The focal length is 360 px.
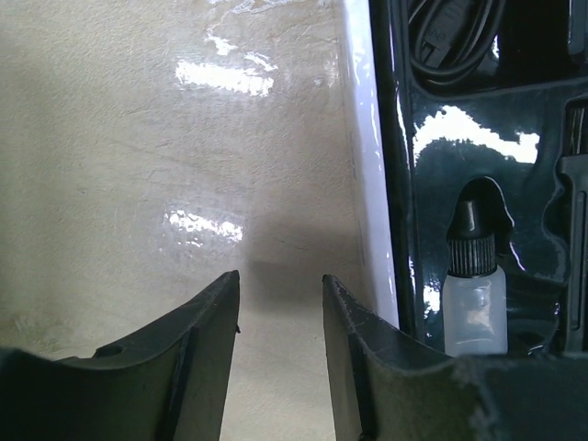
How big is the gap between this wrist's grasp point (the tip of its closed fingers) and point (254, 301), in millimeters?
28

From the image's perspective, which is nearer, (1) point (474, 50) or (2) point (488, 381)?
(2) point (488, 381)

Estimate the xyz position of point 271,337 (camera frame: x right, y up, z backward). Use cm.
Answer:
(-1.4, -5.5, -17.4)

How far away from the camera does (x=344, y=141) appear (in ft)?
0.490

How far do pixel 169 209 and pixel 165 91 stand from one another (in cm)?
5.0

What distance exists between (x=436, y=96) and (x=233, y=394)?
168mm

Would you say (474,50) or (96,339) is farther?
(96,339)

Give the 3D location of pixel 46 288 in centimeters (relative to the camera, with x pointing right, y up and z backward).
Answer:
(-12.4, -3.2, -17.4)

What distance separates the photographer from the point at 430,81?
0.419ft

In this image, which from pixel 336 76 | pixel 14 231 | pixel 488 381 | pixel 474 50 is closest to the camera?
pixel 488 381

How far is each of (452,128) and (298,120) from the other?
6.0 centimetres

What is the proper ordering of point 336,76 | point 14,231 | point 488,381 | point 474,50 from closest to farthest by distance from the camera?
1. point 488,381
2. point 474,50
3. point 336,76
4. point 14,231

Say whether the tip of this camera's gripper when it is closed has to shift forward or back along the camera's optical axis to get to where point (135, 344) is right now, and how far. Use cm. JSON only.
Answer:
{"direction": "back", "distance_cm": 7.1}

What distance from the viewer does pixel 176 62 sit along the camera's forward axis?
5.71 inches

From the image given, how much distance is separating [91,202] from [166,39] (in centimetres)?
7.9

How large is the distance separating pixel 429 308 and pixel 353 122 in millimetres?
86

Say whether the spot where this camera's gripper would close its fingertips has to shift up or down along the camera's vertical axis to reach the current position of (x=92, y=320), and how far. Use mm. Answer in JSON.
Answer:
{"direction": "down", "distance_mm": 24}

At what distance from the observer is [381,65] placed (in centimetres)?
12.7

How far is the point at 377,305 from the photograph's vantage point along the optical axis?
0.154 meters

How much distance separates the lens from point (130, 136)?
153mm

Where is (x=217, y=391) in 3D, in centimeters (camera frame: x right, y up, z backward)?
(-2.5, -5.1, -10.7)

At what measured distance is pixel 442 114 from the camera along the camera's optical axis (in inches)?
5.20

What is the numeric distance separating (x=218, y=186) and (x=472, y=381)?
0.138 meters

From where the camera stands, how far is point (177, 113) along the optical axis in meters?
0.150

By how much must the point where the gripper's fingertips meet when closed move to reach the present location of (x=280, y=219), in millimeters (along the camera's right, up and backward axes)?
(0, 26, -11)

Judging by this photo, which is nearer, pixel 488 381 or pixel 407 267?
pixel 488 381

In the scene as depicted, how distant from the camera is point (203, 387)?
0.298 feet
